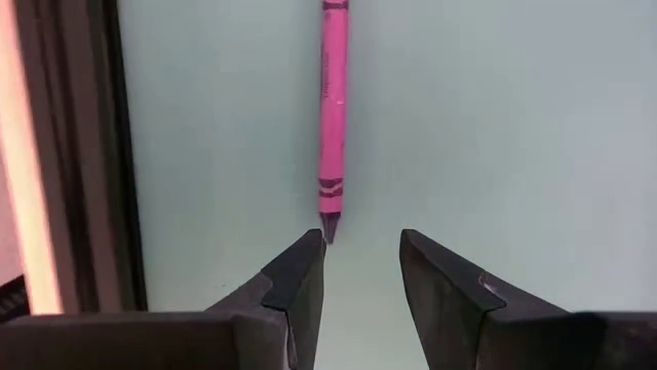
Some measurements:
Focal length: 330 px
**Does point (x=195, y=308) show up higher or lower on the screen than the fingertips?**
lower

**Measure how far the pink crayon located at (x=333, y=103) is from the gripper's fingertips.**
approx. 49 millimeters

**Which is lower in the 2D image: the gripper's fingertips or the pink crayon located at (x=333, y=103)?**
the gripper's fingertips

